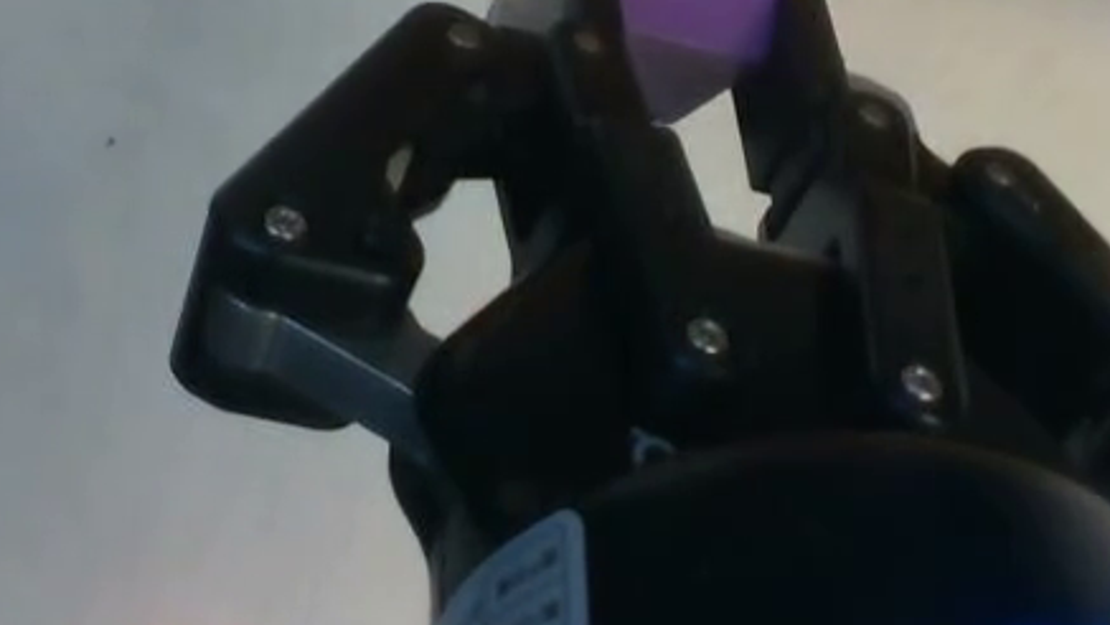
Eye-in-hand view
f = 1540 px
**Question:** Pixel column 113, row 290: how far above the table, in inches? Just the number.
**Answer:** 0.0

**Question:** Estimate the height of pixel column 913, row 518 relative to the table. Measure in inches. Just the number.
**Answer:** 11.8

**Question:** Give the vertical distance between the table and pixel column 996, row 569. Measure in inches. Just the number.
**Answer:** 12.0

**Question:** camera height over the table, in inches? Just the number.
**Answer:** 15.3

